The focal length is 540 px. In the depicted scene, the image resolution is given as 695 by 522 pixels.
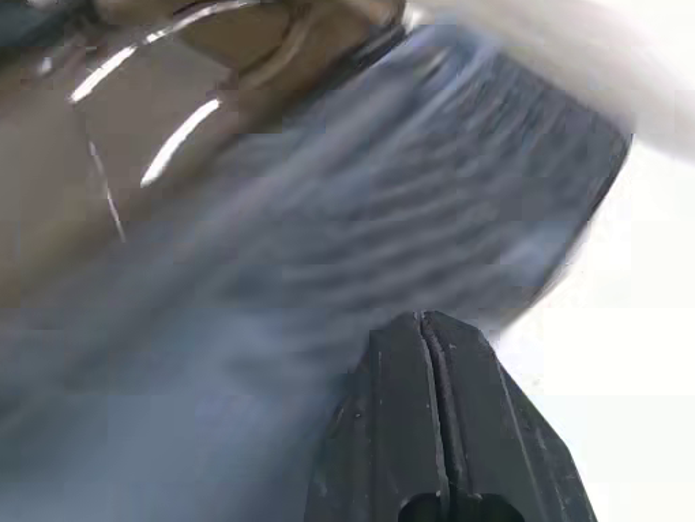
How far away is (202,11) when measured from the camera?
172 mm

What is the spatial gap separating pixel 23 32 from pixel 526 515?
179 millimetres

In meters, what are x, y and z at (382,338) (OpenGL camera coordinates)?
(0.005, -0.012, -0.080)

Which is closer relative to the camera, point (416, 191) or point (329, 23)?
point (416, 191)

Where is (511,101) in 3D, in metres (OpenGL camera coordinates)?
(0.051, 0.049, -0.166)

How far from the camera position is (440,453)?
59 mm

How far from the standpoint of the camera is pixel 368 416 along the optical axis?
6.6 cm

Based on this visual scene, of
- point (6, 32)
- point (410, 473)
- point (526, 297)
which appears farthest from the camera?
point (6, 32)

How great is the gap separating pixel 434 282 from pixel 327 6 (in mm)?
104

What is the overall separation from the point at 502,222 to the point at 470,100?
0.047 m

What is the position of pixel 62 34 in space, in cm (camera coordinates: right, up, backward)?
(-8.5, 6.7, -16.4)

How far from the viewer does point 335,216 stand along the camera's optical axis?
4.97 inches

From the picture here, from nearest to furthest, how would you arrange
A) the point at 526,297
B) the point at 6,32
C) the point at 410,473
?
the point at 410,473 < the point at 526,297 < the point at 6,32

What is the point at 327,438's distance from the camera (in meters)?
0.067

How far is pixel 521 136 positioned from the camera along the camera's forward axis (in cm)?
15.6

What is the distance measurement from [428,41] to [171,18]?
8.1cm

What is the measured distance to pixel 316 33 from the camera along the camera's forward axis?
167 millimetres

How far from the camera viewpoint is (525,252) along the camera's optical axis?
5.21 inches

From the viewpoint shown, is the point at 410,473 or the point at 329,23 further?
the point at 329,23

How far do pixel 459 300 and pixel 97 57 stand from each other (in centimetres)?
12.7

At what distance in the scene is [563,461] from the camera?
0.060 meters

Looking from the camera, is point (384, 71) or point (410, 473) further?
point (384, 71)
